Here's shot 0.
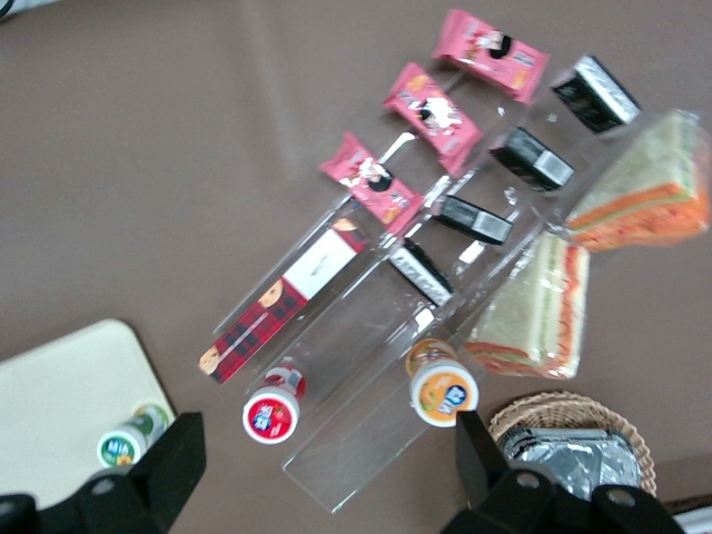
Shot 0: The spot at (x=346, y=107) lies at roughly 0.555 m from the camera.
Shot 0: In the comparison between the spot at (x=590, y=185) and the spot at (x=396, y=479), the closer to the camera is the spot at (x=590, y=185).
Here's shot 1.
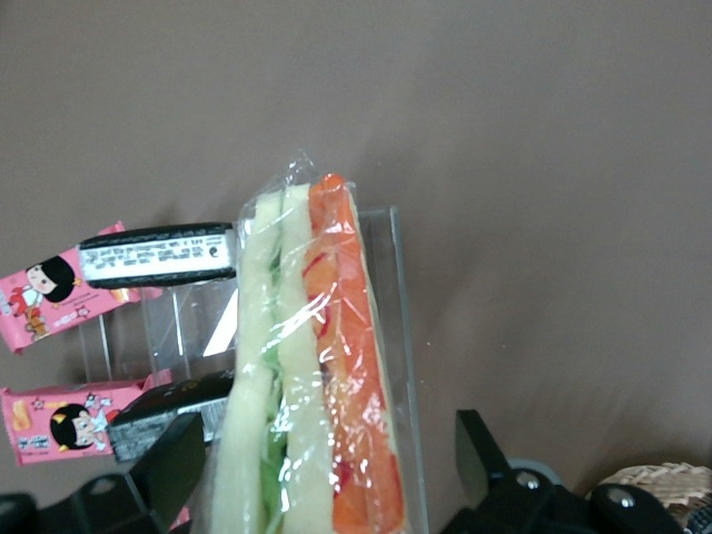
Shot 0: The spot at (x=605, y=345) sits 0.587 m from the camera.
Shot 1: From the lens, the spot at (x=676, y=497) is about 0.310 m away.
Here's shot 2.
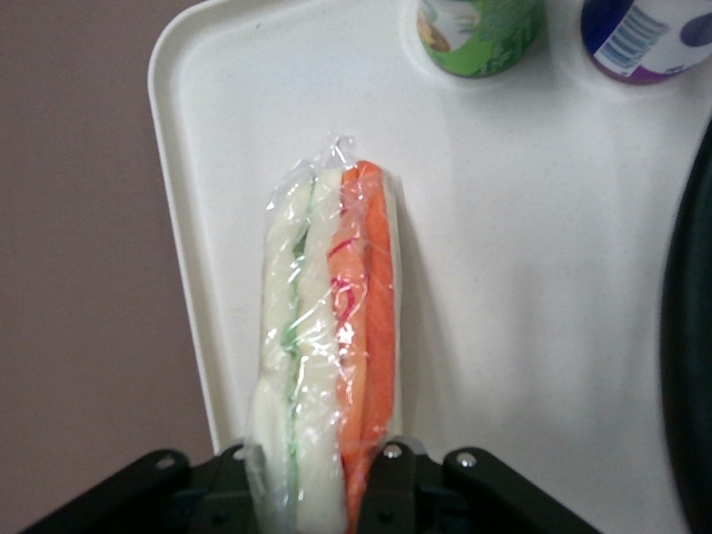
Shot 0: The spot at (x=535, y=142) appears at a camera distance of 0.418 m.
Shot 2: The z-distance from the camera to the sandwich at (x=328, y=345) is 0.124 m.
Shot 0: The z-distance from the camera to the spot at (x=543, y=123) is 0.542 m.
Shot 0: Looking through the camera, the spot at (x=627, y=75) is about 0.543 m away.
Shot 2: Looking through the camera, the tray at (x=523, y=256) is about 0.183 m away.
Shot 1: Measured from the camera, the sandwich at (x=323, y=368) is 0.137 m away.
